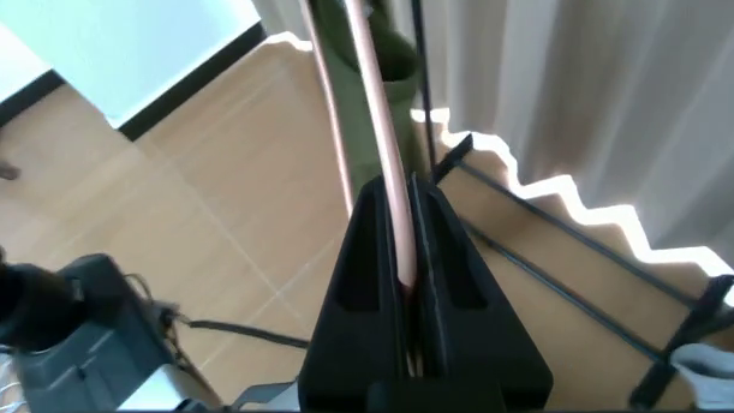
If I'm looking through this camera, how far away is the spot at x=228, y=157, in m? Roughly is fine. 1.59 meters, roughly.
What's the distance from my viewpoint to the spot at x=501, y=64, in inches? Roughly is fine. Somewhere near 40 inches.
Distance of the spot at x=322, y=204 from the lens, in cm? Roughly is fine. 136 centimeters or so.
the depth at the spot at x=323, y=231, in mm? It's about 1304 millimeters away.
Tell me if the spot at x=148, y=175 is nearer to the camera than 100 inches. Yes.
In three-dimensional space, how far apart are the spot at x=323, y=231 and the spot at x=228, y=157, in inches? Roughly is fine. My estimate is 23 inches.
